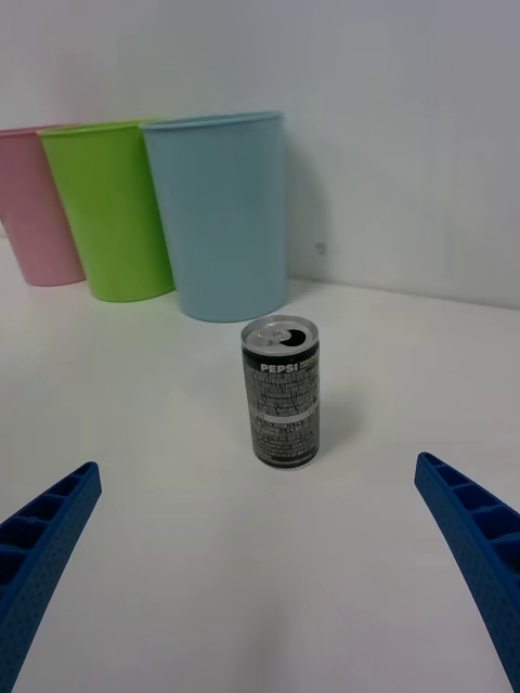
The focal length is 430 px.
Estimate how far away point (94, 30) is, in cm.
59.5
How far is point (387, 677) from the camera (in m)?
0.200
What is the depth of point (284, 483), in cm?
30.5
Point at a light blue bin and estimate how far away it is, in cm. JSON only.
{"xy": [221, 198], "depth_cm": 45.0}
